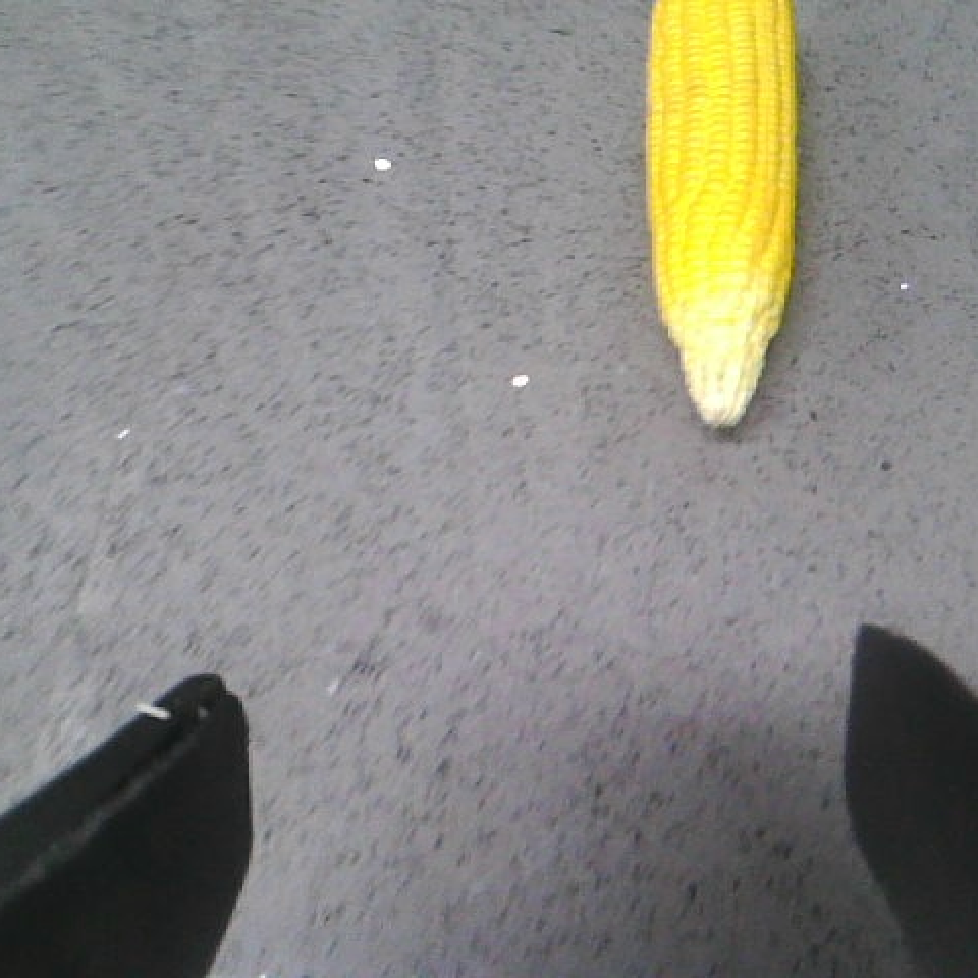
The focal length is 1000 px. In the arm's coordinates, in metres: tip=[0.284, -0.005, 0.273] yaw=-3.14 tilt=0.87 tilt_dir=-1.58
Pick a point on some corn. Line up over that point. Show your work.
Corn: at (722, 194)
Spot straight below the gripper: (557, 902)
Error right in the picture ≈ 0.054 m
Error up in the picture ≈ 0.191 m
Picture right, in the arm's axes = (cos(yaw), sin(yaw)) = (cos(-3.14), sin(-3.14)) = (-1.000, -0.002)
Picture up, in the arm's axes = (-sin(yaw), cos(yaw)) = (0.002, -1.000)
Move = error right × picture right + error up × picture up = 0.054 × (-1.000, -0.002) + 0.191 × (0.002, -1.000) = (-0.054, -0.191) m
New position = tip + move = (0.284, -0.005) + (-0.054, -0.191) = (0.230, -0.196) m
Length of the move = √((-0.054)² + (-0.191)²) = 0.198 m
Already lined up (within 0.02 m)? 0.198 ≥ 0.02, so no
